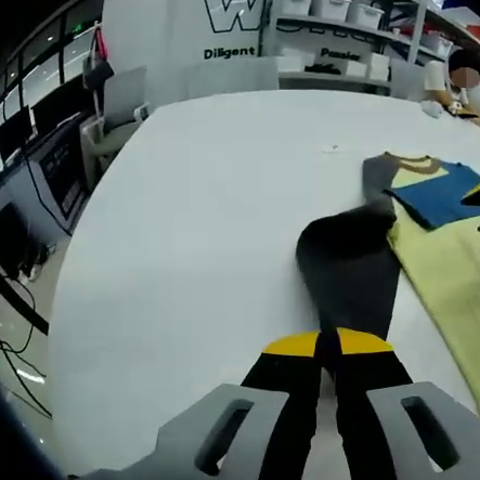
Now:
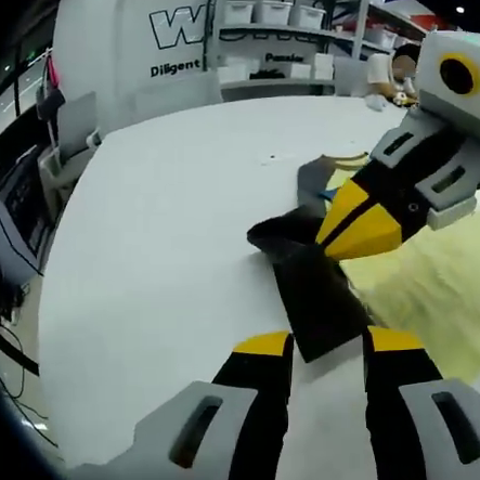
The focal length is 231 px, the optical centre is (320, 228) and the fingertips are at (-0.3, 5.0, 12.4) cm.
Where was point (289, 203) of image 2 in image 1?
[355, 195]
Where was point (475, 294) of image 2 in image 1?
out of view
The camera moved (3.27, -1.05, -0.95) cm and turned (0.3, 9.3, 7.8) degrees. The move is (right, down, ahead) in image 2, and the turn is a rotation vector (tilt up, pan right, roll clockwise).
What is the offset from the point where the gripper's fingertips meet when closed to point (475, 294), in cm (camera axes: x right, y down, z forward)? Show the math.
In image 1: out of view, so can't triangulate
Depth: about 24.7 cm
Right of the camera: about 20.6 cm
Down from the camera: about 8.8 cm
Offset = (right, down, depth) - fingertips = (20.6, 8.8, 24.7) - (-0.3, 5.0, 12.4) = (20.9, 3.8, 12.3) cm
Would closing now pinch that exact spot? no
